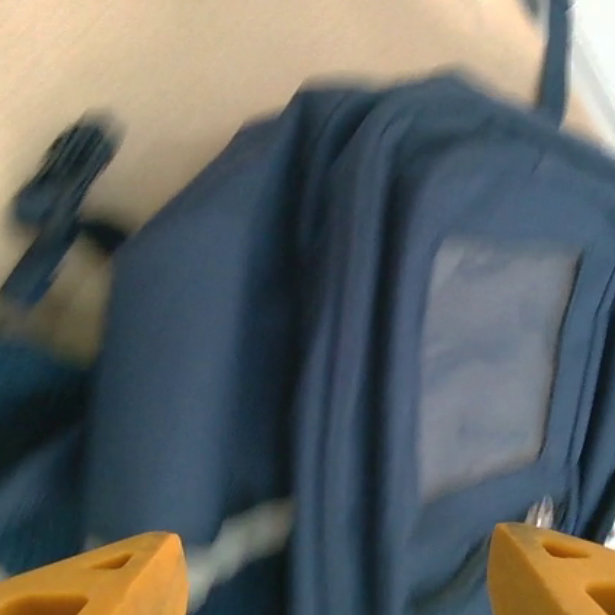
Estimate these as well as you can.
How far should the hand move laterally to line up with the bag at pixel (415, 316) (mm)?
right 24 mm

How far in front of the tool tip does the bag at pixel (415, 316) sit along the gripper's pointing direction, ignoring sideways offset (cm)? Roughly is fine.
~8 cm

